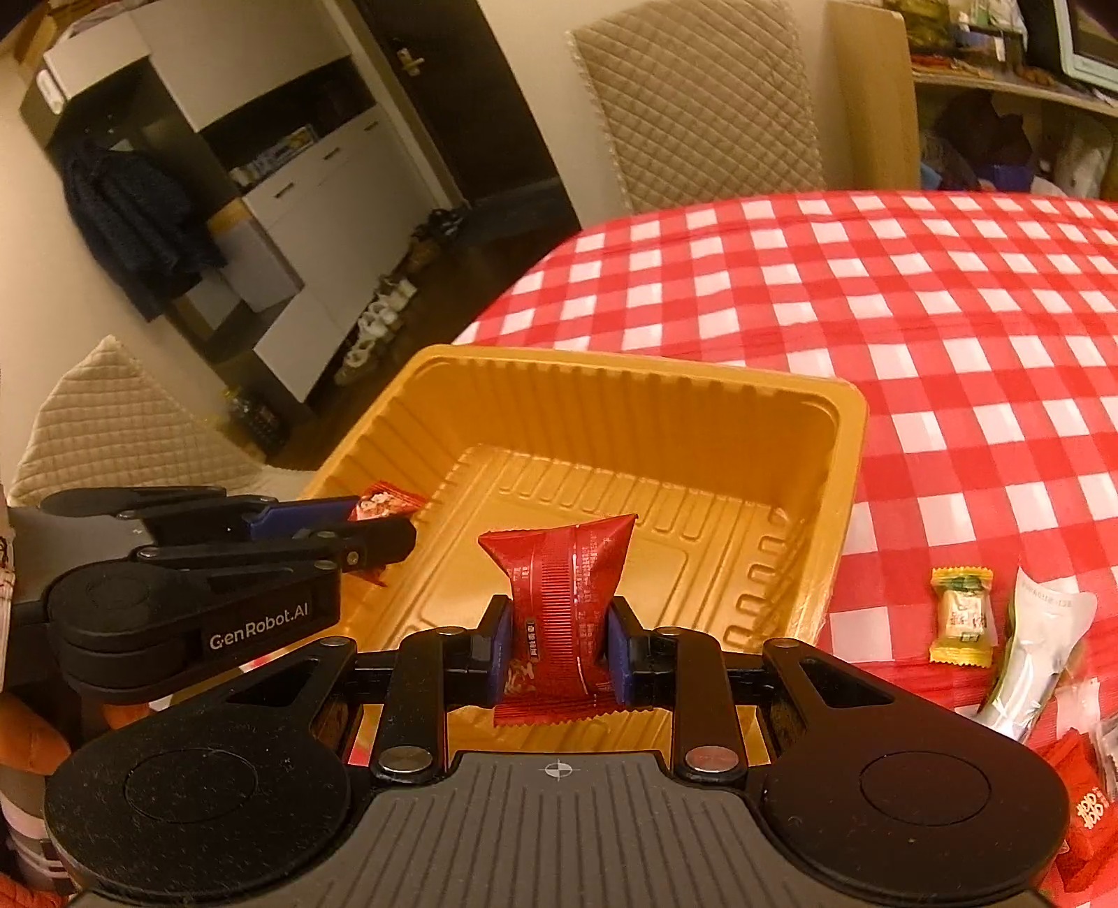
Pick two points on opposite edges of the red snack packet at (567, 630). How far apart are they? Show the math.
True size ≈ 5.1 cm
Endpoints: (557, 528), (576, 719)
Size in the image = √((576 − 557)² + (719 − 528)²) = 192 px
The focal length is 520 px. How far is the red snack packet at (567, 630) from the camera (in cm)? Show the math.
Distance = focal length × true size ÷ size in the image = 520 × 5.1 ÷ 192 = 13.8 cm
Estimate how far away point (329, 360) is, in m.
2.076
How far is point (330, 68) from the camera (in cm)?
185.9
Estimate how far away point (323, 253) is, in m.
1.941
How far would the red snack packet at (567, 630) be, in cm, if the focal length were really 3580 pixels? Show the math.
Distance = focal length × true size ÷ size in the image = 3580 × 5.1 ÷ 192 = 95.1 cm
